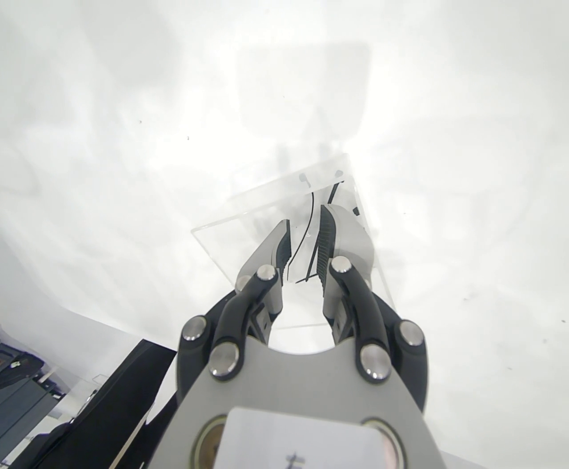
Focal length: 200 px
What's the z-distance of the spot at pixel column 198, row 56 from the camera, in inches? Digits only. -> 4.2
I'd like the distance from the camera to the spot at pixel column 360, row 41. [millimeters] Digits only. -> 92
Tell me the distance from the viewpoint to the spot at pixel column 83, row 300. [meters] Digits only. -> 0.269
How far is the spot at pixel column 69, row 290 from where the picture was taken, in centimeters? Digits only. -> 26.3
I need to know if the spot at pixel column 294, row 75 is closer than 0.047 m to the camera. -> No
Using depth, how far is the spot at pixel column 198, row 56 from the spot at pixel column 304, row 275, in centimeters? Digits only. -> 16.0
